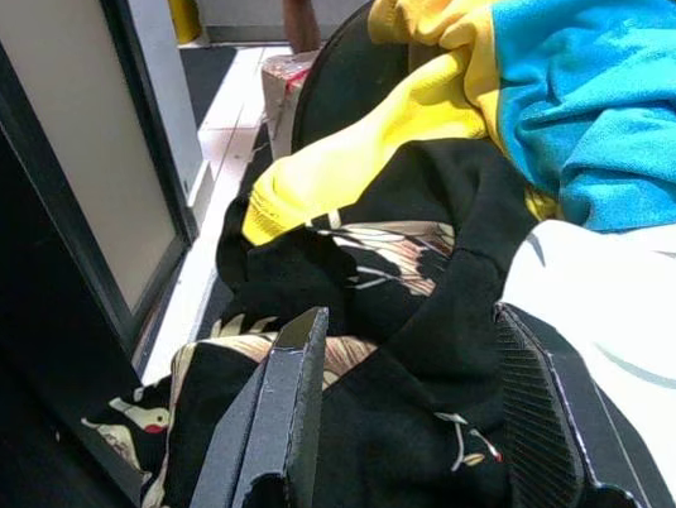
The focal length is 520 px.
How far is the surface at (x=432, y=399) away from the black patterned garment seen at (x=382, y=374)? In cm, please.
1.7 centimetres
How far away does the black patterned garment seen at (x=382, y=374) sit from the point where this was shot?
Options: 56.8 centimetres | 15.6 centimetres | 29.8 centimetres | 108.3 centimetres
15.6 centimetres
Camera distance of the surface at (x=191, y=244)?
Options: 106.1 centimetres | 71.4 centimetres
106.1 centimetres
Next: the surface at (x=480, y=396) or the surface at (x=15, y=212), which is closer to the camera?
Options: the surface at (x=480, y=396) | the surface at (x=15, y=212)
the surface at (x=480, y=396)
